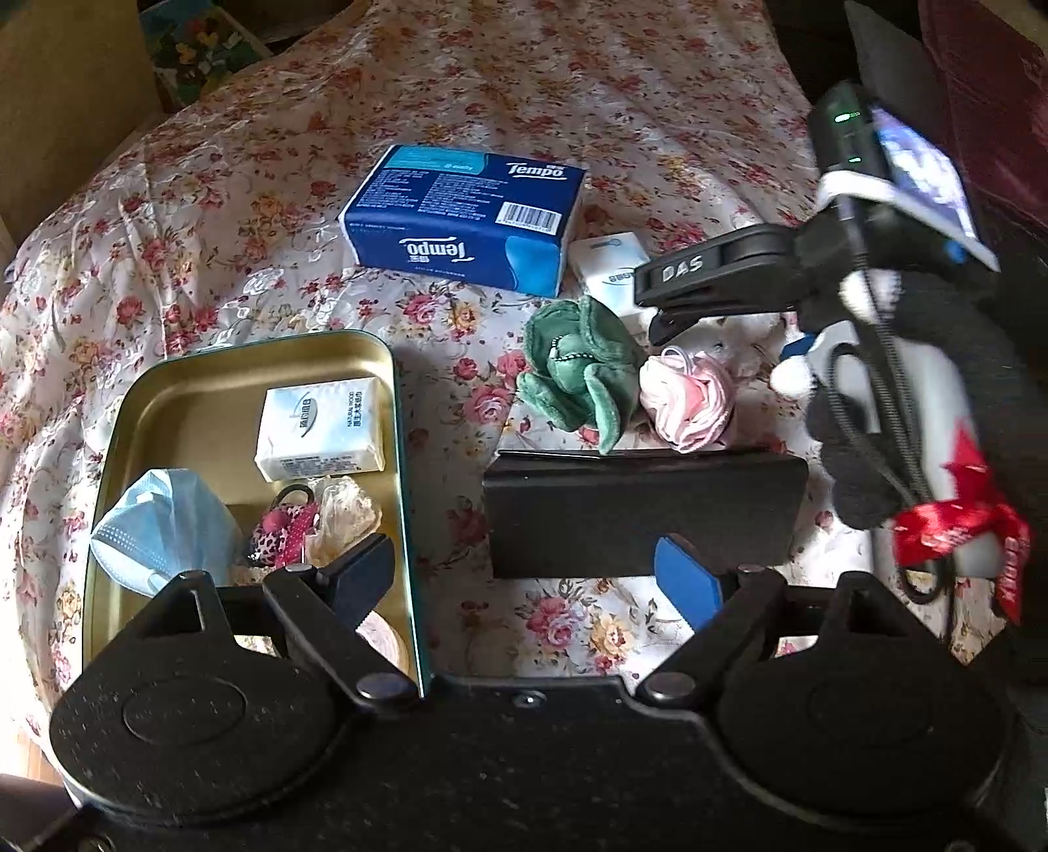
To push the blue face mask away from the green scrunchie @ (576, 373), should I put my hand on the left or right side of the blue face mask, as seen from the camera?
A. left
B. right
B.
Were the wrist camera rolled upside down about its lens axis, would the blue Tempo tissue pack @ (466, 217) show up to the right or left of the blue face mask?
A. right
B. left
B.
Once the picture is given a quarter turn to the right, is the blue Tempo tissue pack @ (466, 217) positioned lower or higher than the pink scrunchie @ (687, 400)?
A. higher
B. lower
A.
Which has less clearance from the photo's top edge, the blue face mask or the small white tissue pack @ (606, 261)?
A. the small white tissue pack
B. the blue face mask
A.
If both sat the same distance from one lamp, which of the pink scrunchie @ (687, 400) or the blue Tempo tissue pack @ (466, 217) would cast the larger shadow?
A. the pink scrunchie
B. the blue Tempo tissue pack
B.
